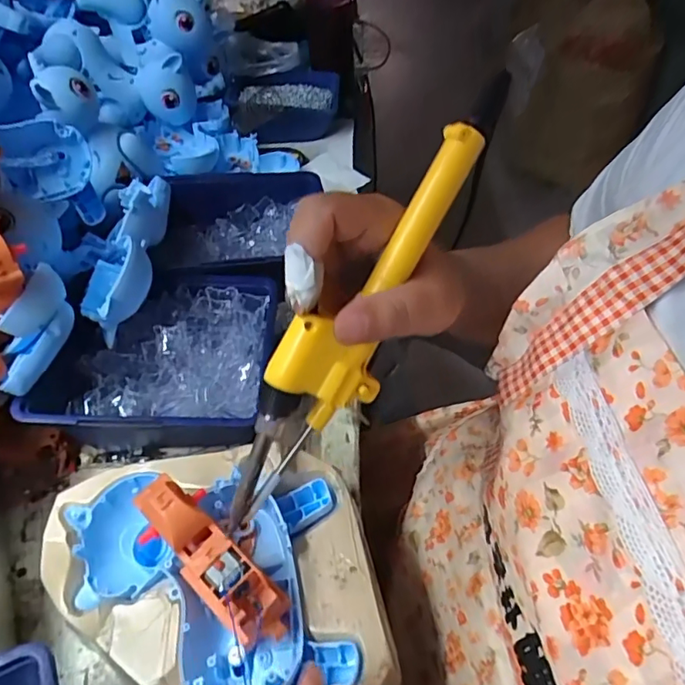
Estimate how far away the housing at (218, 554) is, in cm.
27.2
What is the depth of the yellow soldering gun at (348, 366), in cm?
24.4
